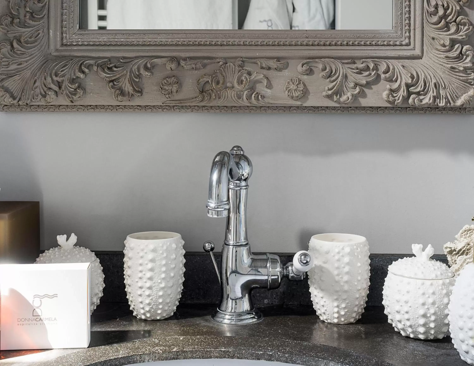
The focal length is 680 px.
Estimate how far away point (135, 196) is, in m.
1.020
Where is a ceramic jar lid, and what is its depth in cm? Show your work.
Location: (421, 266)
Edge pixels: (391, 263), (450, 268)
Size in the image = sqrt((450 - 391)^2 + (268 - 263)^2) = 59 px
Actual size: about 7.5 cm
Distance from the camera = focal length * actual size / size in the image = 680 * 7.5 / 59 = 86.4 cm
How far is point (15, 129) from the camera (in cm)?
101.2
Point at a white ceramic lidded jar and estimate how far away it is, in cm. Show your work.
Location: (419, 295)
Edge pixels: (417, 244), (421, 339)
Size in the image = sqrt((421 - 417)^2 + (339 - 244)^2) = 95 px
Actual size: about 12.0 cm
Distance from the camera = focal length * actual size / size in the image = 680 * 12.0 / 95 = 85.9 cm
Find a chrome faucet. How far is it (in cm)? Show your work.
Location: (237, 244)
Edge pixels: (224, 152), (256, 320)
Size in the image = sqrt((256 - 224)^2 + (320 - 152)^2) = 171 px
Actual size: about 23.2 cm
Distance from the camera = focal length * actual size / size in the image = 680 * 23.2 / 171 = 92.3 cm
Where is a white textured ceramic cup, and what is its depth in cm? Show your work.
Location: (153, 273)
Edge pixels: (152, 319), (155, 231)
Size in the image = sqrt((155 - 152)^2 + (319 - 231)^2) = 88 px
Actual size: about 11.8 cm
Distance from the camera = focal length * actual size / size in the image = 680 * 11.8 / 88 = 91.2 cm
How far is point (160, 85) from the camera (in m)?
0.986
